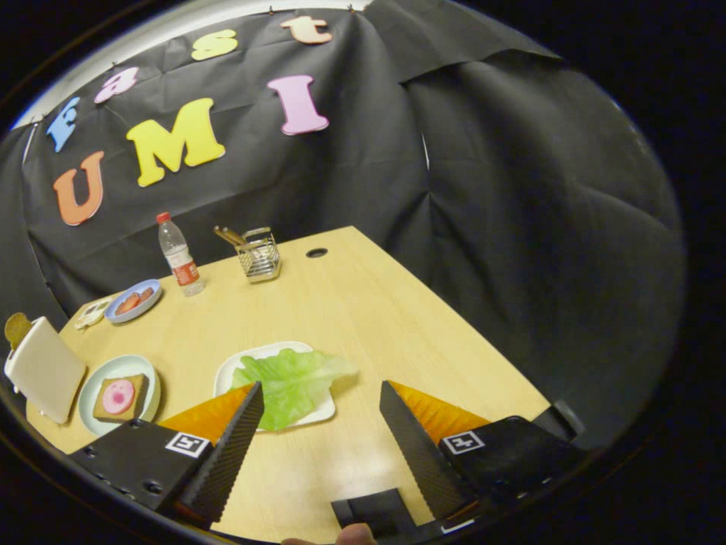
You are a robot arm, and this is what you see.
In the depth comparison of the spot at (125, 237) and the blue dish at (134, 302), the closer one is the blue dish at (134, 302).
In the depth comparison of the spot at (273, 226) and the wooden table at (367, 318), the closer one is the wooden table at (367, 318).
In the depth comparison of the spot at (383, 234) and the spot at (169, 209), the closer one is the spot at (169, 209).
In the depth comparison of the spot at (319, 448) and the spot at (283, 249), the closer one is the spot at (319, 448).
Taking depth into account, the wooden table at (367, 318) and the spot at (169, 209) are 0.820 metres apart.
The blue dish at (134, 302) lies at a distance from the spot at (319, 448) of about 0.639 metres.
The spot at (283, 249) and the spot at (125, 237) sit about 0.666 metres from each other.
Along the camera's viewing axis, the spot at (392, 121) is 0.775 metres out.
